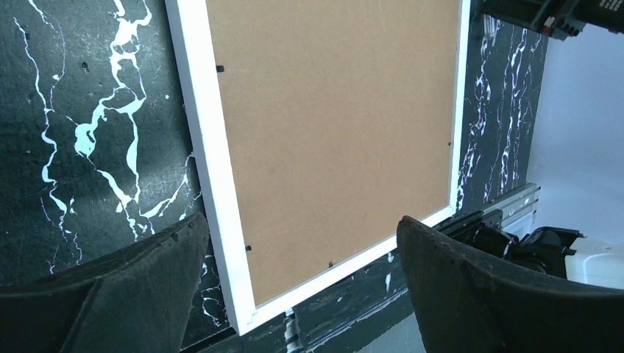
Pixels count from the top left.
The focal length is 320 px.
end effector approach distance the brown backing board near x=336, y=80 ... 16.5 centimeters
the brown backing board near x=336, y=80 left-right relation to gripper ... right
